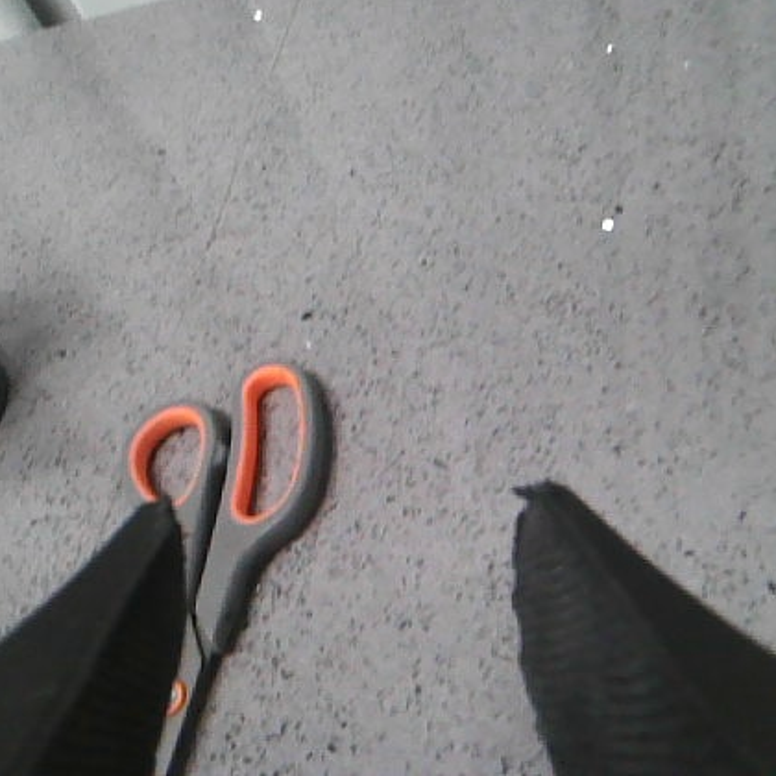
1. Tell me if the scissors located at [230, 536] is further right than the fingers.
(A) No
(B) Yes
(A) No
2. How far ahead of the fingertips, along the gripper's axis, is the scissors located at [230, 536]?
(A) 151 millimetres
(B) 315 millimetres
(A) 151 millimetres
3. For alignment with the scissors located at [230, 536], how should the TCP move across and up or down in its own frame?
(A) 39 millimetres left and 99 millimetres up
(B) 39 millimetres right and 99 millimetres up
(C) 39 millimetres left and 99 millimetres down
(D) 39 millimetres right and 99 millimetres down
(C) 39 millimetres left and 99 millimetres down
